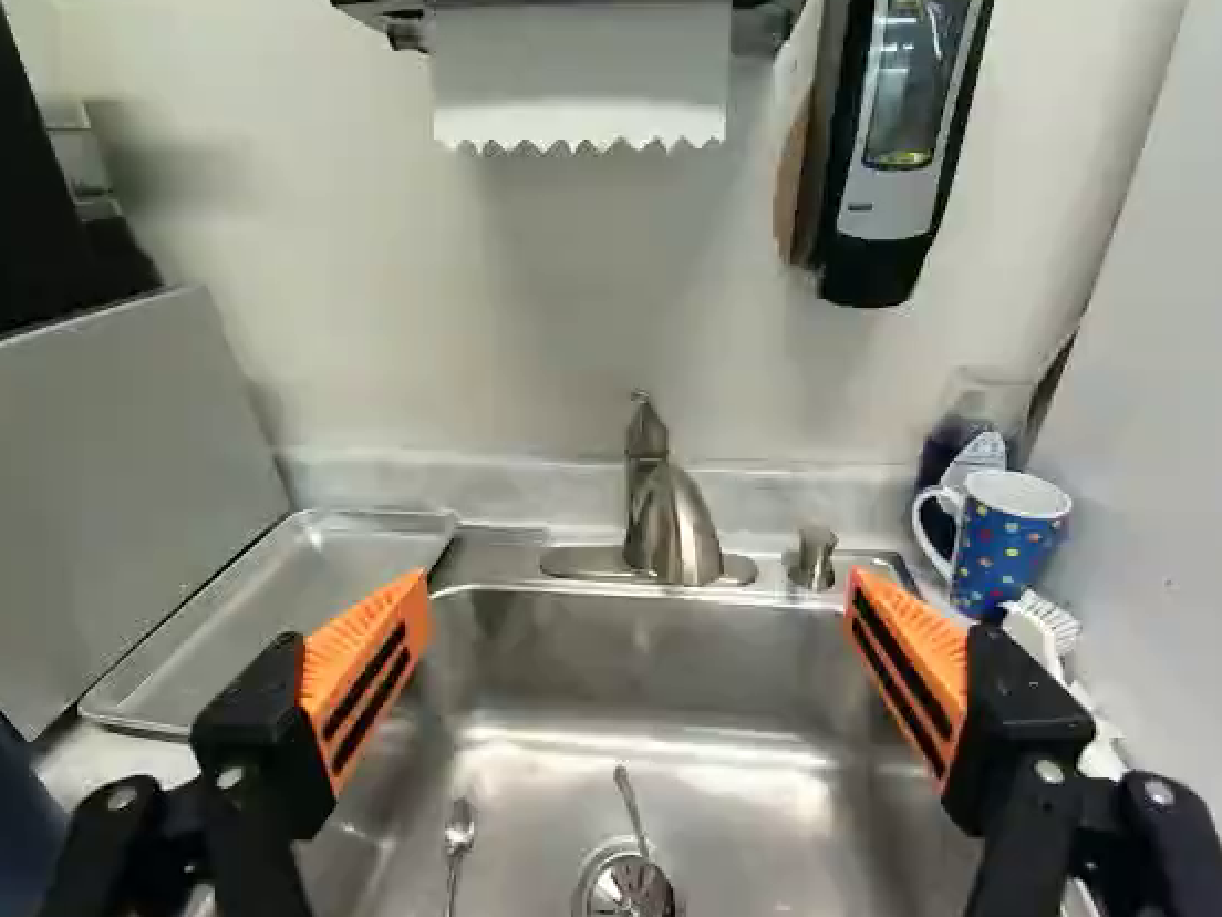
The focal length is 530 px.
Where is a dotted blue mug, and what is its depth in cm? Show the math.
Pixel: (1008, 512)
Edges: (970, 477), (1030, 586)
Span in the image = sqrt((1030 - 970)**2 + (586 - 477)**2) = 124 px
Real span ~ 12.0 cm
Distance from the camera = focal length * real span / span in the image = 530 * 12.0 / 124 = 51.3 cm
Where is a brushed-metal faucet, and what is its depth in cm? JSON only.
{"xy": [669, 539], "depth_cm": 39.4}
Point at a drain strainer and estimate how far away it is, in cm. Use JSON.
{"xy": [629, 911], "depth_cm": 52.4}
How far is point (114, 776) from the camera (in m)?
0.422
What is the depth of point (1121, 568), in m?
0.454
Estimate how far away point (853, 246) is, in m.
0.469
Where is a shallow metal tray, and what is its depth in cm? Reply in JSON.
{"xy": [319, 561], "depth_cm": 66.1}
